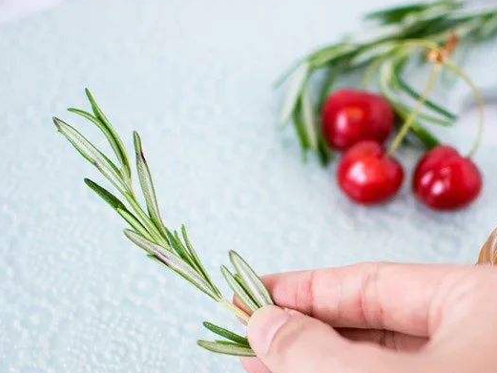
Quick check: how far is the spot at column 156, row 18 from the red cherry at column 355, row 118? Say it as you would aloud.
Ninety-four millimetres.
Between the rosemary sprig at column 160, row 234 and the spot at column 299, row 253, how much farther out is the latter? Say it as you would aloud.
Sixty-four millimetres.
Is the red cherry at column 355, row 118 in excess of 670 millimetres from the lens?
No.
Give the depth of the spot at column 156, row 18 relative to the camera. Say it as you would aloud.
Four hundred fifty-four millimetres.
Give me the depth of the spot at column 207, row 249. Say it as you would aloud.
Four hundred one millimetres.
